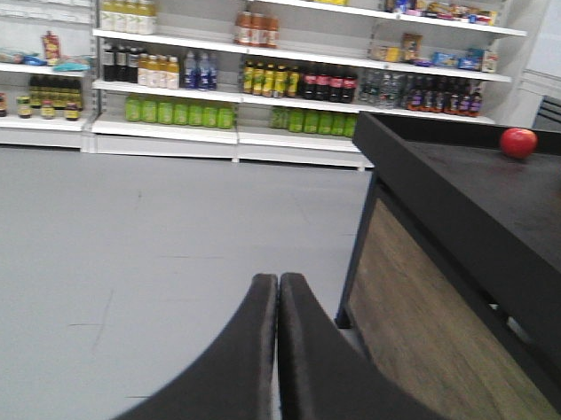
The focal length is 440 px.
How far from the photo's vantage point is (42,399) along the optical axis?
1162mm

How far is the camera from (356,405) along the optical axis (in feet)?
0.206

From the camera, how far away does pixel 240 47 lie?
2756 mm

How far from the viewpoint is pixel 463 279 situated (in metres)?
0.877

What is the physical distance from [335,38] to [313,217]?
148.1 centimetres

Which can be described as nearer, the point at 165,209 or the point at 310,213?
the point at 165,209

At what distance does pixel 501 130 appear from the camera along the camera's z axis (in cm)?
136.6

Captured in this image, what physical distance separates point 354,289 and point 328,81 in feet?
6.317

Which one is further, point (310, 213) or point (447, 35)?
point (447, 35)

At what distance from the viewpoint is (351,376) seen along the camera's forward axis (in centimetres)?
7.2

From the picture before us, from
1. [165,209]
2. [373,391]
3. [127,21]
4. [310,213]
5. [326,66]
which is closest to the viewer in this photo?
[373,391]

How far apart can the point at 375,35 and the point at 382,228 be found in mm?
2308

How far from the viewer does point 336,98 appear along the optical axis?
10.011 feet

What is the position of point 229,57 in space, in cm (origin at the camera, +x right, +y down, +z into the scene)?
(-35.8, -107.4, 305.1)

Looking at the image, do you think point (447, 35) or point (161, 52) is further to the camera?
point (447, 35)

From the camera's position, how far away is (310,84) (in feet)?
9.795

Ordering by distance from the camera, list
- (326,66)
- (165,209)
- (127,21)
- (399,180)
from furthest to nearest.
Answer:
(326,66) > (127,21) > (165,209) > (399,180)

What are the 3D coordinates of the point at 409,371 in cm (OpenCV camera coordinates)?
(30.8, 38.6, 106.8)

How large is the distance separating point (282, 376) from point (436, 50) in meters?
3.578

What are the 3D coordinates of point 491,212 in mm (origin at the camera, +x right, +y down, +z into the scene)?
(344, 3, 723)

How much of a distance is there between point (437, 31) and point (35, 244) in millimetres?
2925

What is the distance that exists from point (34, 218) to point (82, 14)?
1.530m

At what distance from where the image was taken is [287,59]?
3.037 meters
